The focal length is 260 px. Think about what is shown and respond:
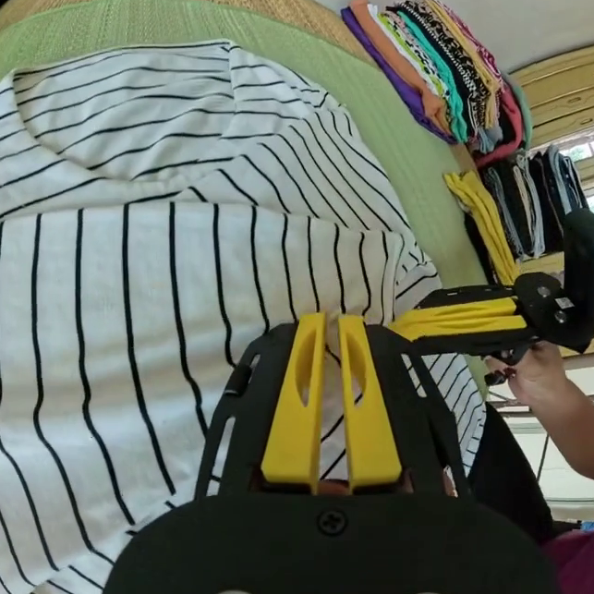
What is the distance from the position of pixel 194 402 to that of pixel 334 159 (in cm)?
27.9

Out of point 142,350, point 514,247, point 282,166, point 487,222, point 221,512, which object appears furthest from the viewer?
point 514,247

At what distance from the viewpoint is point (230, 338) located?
0.545 feet

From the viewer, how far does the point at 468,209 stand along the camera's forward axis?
0.565 meters

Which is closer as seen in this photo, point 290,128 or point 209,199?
point 209,199

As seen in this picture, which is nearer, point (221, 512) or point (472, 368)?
point (221, 512)

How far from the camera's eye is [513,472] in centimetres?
31.7

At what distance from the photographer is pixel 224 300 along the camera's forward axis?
17.0 cm

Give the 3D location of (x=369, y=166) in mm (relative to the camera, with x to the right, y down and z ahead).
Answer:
(89, -172, 311)

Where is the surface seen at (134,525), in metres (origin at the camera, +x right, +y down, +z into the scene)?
(-0.100, 0.123, 0.096)

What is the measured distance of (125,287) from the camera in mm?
134

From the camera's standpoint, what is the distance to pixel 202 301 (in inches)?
6.40

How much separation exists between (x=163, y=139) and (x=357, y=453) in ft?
0.772

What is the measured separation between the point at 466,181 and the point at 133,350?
82.9cm

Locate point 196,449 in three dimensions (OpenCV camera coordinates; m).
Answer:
(-0.063, 0.088, 0.134)

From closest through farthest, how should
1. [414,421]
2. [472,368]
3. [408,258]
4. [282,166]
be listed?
[414,421] < [282,166] < [408,258] < [472,368]

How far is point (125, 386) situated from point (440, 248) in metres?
0.483

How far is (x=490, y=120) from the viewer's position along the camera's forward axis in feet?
2.010

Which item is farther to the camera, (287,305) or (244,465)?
(287,305)

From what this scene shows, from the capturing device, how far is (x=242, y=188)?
0.193 m

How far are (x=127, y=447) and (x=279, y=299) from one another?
140 mm

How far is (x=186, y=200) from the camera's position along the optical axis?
167 millimetres

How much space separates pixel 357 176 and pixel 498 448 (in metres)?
0.549
